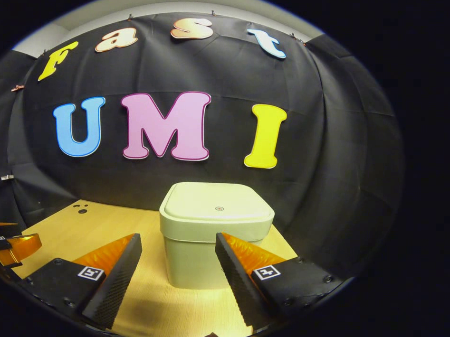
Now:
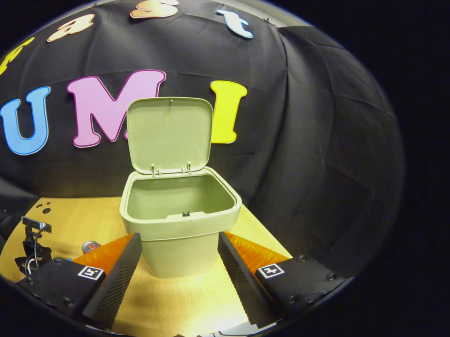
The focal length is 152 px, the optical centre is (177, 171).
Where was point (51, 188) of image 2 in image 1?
[92, 192]
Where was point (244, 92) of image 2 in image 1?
[284, 116]
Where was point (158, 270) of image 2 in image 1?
[178, 279]
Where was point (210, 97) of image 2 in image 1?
[252, 121]
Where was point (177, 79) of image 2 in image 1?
[221, 102]
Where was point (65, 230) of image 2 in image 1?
[95, 232]
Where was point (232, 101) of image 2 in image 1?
[273, 125]
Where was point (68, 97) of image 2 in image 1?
[122, 110]
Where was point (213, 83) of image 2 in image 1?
[254, 106]
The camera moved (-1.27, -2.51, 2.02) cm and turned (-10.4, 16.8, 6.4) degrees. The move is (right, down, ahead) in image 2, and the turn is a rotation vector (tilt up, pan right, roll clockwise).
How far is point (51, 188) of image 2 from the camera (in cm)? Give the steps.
Same point in image 1: (92, 192)
Lens distortion: too large to triangulate
Depth: about 59.0 cm
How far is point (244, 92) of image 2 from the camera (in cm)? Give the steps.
Same point in image 1: (284, 116)
Lens distortion: too large to triangulate
Depth: about 49.4 cm
